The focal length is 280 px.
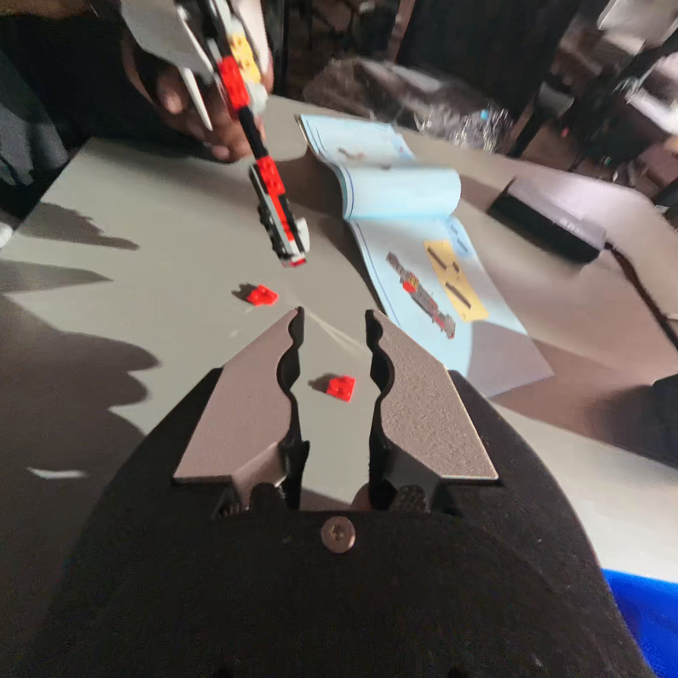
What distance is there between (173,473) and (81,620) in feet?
0.078

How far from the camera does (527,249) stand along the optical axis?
0.323 meters

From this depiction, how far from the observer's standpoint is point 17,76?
214 mm

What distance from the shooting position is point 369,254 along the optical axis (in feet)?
0.830

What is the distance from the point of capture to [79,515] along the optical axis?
0.427ft

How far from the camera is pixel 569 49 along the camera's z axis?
973mm

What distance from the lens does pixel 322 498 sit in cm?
15.6

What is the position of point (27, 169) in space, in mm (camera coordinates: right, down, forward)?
(-238, -130, 218)

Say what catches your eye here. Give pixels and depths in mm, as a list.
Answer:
- black box [550,220]: 324 mm
- open light-blue instruction booklet [403,220]: 288 mm
- grey table [147,220]: 222 mm
- loose red plate [341,388]: 186 mm
- assembly [273,190]: 147 mm

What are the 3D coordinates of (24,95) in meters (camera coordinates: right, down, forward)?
(-0.238, -0.184, 0.215)

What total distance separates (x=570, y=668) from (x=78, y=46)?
0.394m

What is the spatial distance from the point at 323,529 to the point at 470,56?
54.15 inches

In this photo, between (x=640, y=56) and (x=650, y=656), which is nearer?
(x=650, y=656)

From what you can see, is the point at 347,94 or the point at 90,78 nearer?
the point at 90,78

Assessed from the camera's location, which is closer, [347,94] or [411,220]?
[411,220]

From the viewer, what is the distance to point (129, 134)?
0.254 meters

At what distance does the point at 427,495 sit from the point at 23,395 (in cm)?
20.2

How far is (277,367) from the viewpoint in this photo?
0.310ft
